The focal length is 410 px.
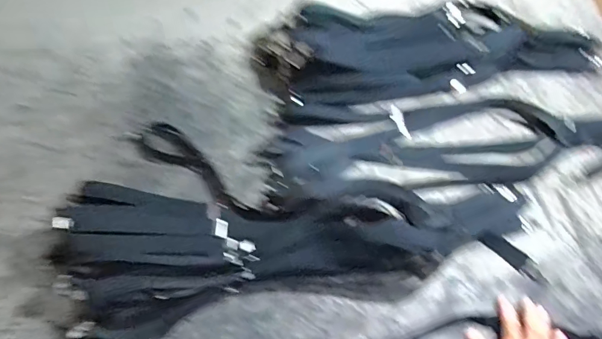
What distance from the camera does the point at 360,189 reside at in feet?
2.03

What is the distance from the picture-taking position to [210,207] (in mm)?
642

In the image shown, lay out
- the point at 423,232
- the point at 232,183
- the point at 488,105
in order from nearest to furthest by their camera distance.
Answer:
the point at 423,232 < the point at 232,183 < the point at 488,105

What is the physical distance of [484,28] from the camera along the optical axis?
75.7 centimetres

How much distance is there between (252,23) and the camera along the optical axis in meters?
0.85

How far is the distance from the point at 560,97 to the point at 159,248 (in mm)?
764

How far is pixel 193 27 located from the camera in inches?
33.55

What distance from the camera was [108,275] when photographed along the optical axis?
22.20 inches

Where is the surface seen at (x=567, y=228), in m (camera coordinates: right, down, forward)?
(0.435, 0.097, 0.646)

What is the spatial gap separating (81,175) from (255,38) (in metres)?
0.41

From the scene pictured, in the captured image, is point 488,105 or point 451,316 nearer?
point 451,316

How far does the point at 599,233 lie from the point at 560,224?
67 millimetres

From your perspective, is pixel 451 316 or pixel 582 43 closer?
pixel 451 316

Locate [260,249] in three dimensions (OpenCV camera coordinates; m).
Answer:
(-0.061, 0.121, 0.610)

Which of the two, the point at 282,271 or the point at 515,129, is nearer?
the point at 282,271

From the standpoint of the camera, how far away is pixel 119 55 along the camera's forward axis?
0.81 metres

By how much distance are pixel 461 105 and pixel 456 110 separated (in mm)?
13

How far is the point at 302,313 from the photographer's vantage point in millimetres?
582

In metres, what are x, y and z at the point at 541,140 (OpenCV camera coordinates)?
(0.426, -0.050, 0.712)

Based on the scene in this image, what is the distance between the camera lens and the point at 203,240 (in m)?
0.61

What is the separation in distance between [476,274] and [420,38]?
425 mm

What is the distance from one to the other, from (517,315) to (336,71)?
486mm

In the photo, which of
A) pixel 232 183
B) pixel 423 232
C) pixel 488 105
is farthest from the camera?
pixel 488 105
